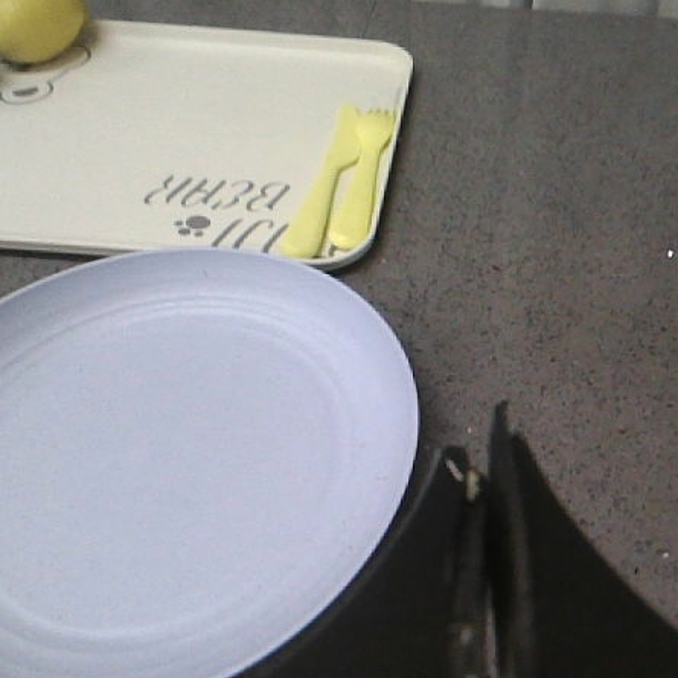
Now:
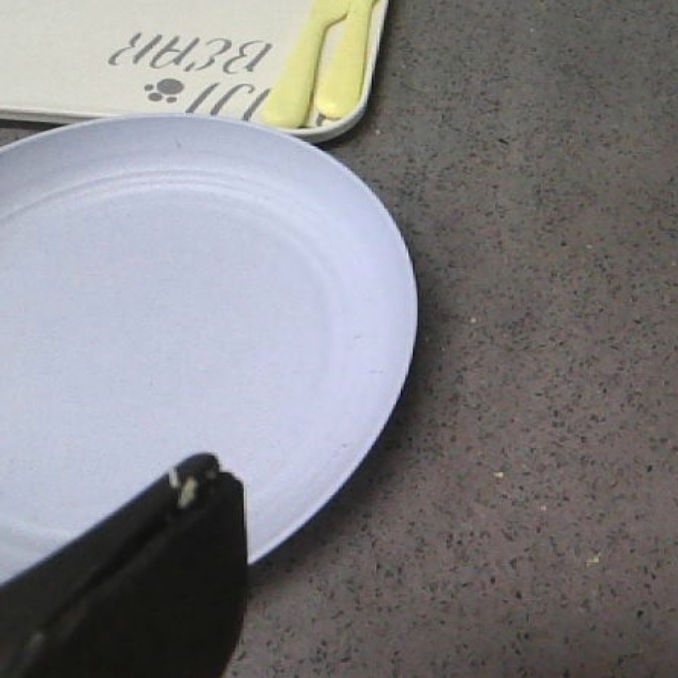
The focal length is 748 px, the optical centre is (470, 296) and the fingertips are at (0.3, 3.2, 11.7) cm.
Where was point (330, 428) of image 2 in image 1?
[337, 532]
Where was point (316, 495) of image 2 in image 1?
[322, 595]
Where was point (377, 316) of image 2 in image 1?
[381, 426]
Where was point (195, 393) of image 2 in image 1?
[213, 501]
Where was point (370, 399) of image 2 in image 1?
[374, 505]
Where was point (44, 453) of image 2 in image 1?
[71, 556]
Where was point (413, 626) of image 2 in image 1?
out of view
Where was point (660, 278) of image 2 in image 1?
[642, 391]
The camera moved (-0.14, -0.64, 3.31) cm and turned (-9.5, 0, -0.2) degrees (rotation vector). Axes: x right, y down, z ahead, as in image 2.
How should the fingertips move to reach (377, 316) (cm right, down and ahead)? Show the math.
In image 1: (381, 426)
Lens distortion: small
Corrected for the turn = (381, 426) rotated by (9.5, 0, 0.2) degrees = (382, 300)
Shift in y = 300 - 316 = -16 px
Pixels from centre = 300 - 296 = 4 px
Depth = (focal length × move down - pixels from centre × move ahead) / shift = (748 × (-0.64) - 4 × 3.31) / (-16) = (-478.72 - 13.24) / (-16) = -491.96 / (-16) = 30.7 cm
Right of the camera = (x - centre x) × depth / focal length = (377 - 470) × 30.7 / 748 = -3.8 cm
Down from the camera = (y - centre y) × depth / focal length = (316 - 296) × 30.7 / 748 = 0.8 cm
From the fingertips = (right, down, depth) - fingertips = (-3.8, 0.8, 30.7) - (0.3, 3.2, 11.7) = (-4.1, -2.4, 19.0) cm
Between the fingers? no
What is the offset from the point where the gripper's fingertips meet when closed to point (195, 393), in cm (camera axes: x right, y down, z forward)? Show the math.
In image 1: (213, 501)
Lens distortion: small
Corrected for the turn = (213, 501) rotated by (9.5, 0, 0.2) degrees = (220, 371)
Shift in x = 220 - 195 = 25 px
Pixels from centre = 220 - 470 = -250 px
Depth = (focal length × move right - pixels from centre × move ahead) / shift = (748 × (-0.14) - (-250) × 3.31) / 25 = (-104.72 - (-827.5)) / 25 = 722.78 / 25 = 28.9 cm
Right of the camera = (x - centre x) × depth / focal length = (195 - 470) × 28.9 / 748 = -10.6 cm
Down from the camera = (y - centre y) × depth / focal length = (393 - 296) × 28.9 / 748 = 3.7 cm
From the fingertips = (right, down, depth) - fingertips = (-10.6, 3.7, 28.9) - (0.3, 3.2, 11.7) = (-10.9, 0.5, 17.2) cm
Between the fingers? no
